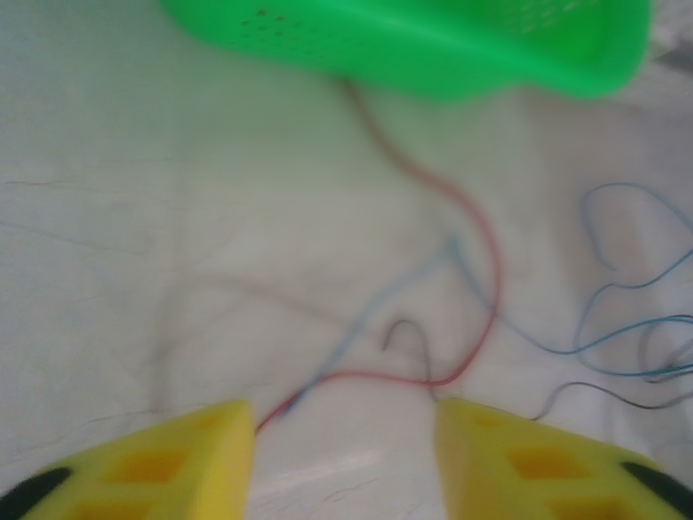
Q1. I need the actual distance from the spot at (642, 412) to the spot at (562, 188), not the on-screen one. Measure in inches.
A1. 7.8 inches or so.

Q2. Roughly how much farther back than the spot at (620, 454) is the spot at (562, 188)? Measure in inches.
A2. Something like 10.2 inches.

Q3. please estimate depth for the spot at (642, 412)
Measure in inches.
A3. I'd estimate 13.7 inches.

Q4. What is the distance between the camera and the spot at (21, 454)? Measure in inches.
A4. 6.2 inches, roughly.

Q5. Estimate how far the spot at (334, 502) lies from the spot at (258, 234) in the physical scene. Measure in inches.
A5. Somewhere around 5.5 inches.

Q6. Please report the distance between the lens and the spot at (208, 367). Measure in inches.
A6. Depth: 7.6 inches.

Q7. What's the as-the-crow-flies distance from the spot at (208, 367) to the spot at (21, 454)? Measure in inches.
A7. Looks like 2.9 inches.

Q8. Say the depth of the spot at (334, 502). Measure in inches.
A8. Its depth is about 8.4 inches.

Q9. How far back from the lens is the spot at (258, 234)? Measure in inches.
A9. Somewhere near 8.2 inches.

